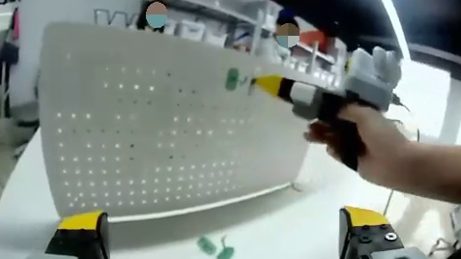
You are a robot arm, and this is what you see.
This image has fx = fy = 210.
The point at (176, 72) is 0.312 meters above the tabletop.
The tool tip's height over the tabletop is 0.258 meters.
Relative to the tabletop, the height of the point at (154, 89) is 0.281 meters.
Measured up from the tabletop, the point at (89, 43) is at 0.343 meters.
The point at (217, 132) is 0.203 meters above the tabletop.
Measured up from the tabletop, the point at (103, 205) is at 0.049 meters.
